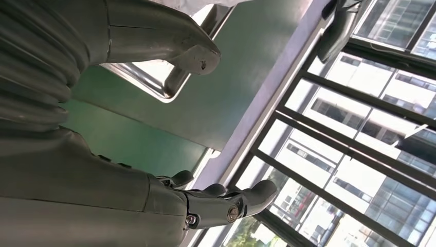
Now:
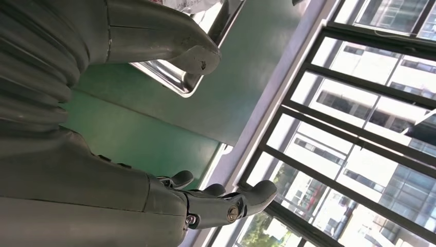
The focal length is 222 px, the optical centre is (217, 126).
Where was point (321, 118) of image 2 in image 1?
[314, 126]
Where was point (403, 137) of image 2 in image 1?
[393, 150]
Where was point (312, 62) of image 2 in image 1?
[308, 70]
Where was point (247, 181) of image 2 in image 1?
[236, 185]
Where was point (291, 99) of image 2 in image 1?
[286, 105]
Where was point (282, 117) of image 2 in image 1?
[275, 122]
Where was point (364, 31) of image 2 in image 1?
[361, 43]
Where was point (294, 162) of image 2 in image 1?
[284, 169]
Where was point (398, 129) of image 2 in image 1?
[388, 141]
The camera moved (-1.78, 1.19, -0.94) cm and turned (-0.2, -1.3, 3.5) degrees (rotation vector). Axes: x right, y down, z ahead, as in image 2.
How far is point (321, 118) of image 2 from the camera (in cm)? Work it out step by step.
Match in image 1: (314, 126)
Lens distortion: small
Corrected for the turn = (314, 126) rotated by (0.2, 1.3, -3.5) degrees = (320, 119)
Parallax in x = 320 - 321 = -1 px, too small to triangulate
Depth: about 243.8 cm
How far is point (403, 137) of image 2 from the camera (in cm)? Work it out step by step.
Match in image 1: (393, 150)
Lens distortion: small
Corrected for the turn = (393, 150) rotated by (0.2, 1.3, -3.5) degrees = (402, 139)
Parallax in y = 139 - 137 = 2 px, too small to triangulate
Depth: about 212.5 cm
